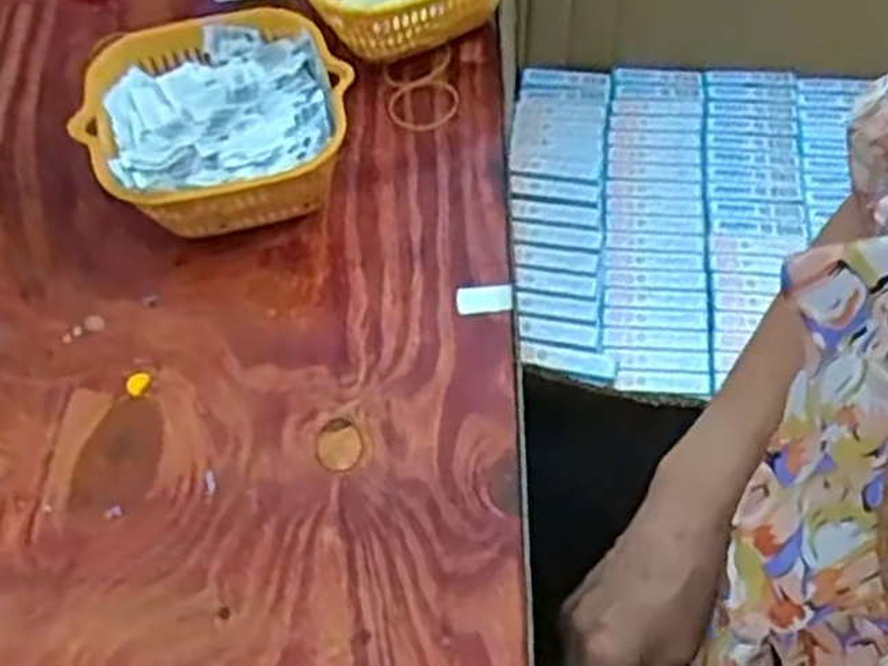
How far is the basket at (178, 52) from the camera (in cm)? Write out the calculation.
Edge pixels: (68, 123), (346, 123)
Real span ~ 16.4 cm
Span in pixels = 346 - 68 = 278 px
Focal length ~ 920 px
Depth = focal length * real span / span in pixels = 920 * 16.4 / 278 = 54.3 cm
